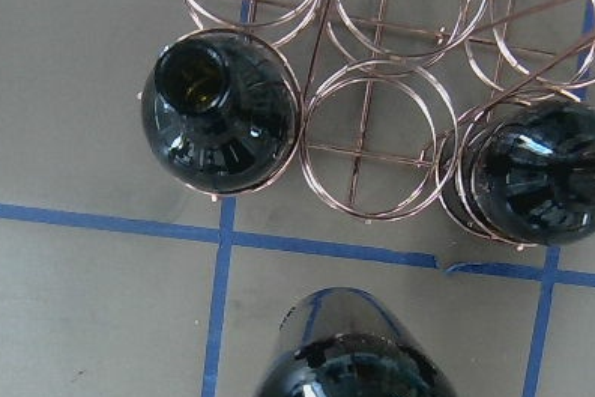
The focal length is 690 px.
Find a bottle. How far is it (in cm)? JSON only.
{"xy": [218, 100], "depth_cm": 23.4}
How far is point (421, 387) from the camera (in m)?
0.208
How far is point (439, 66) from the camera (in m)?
0.484
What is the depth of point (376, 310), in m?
0.288
